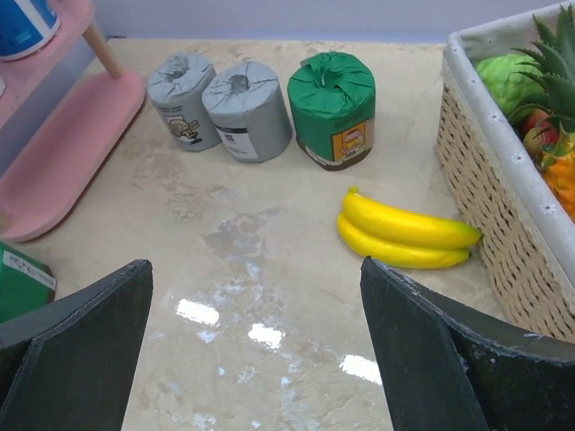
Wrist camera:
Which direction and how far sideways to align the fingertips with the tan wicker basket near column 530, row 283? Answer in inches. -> Probably 9.3 in to the right.
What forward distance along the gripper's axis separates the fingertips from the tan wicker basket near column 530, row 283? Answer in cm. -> Looks like 9.5 cm.
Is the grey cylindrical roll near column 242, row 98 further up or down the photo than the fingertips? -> The grey cylindrical roll near column 242, row 98 is further up in the photo.
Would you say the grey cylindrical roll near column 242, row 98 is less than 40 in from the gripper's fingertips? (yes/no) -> Yes
